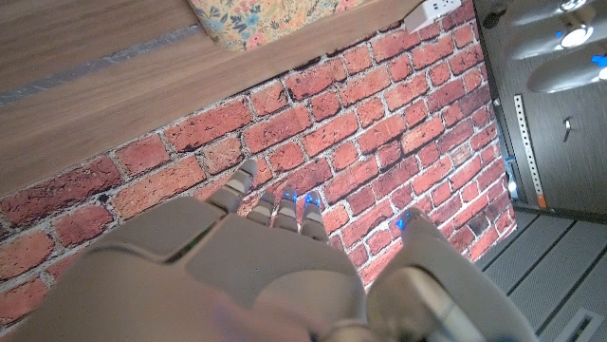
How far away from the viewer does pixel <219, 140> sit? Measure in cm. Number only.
49.5
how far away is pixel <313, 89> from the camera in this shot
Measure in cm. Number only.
56.4
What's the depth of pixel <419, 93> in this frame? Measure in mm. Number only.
686
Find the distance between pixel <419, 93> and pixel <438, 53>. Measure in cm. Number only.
15.5
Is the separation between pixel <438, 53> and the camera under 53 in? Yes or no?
Yes.
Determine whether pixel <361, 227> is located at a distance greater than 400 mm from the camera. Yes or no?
Yes.
